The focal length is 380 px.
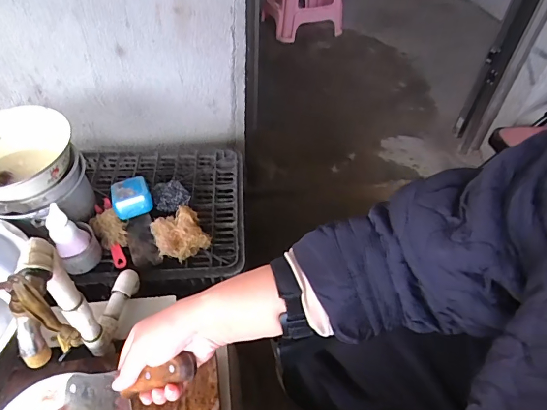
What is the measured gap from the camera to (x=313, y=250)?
34.7 centimetres

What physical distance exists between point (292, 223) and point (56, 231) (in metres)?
0.80

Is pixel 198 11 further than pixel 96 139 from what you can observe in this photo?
No

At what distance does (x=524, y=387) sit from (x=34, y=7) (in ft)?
3.14

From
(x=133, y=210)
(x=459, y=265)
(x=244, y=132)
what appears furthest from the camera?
(x=244, y=132)

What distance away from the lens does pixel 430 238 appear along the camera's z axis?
0.919ft

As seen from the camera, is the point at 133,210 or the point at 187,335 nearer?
the point at 187,335

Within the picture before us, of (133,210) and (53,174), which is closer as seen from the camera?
(53,174)

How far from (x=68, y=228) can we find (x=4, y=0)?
0.50 meters

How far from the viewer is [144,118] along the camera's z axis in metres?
0.99

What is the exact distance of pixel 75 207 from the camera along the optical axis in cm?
68.1

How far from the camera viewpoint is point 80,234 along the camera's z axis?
0.66m

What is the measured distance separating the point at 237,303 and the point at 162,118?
2.546 ft

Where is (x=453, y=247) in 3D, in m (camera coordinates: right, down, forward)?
(0.120, 0.029, 0.267)

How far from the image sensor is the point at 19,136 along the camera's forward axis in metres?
0.67

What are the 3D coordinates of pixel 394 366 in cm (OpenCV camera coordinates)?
(13.2, 17.9, 43.2)

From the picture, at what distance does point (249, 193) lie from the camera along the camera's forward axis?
1.23 m

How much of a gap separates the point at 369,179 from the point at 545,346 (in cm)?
112.0

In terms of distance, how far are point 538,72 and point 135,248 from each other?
1.11 meters

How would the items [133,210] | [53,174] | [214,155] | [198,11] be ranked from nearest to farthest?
[53,174] → [133,210] → [198,11] → [214,155]

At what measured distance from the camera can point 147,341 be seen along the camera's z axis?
345 millimetres

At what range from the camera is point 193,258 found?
708mm

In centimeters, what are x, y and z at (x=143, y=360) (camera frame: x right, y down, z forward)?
(-12.2, 14.7, 35.1)
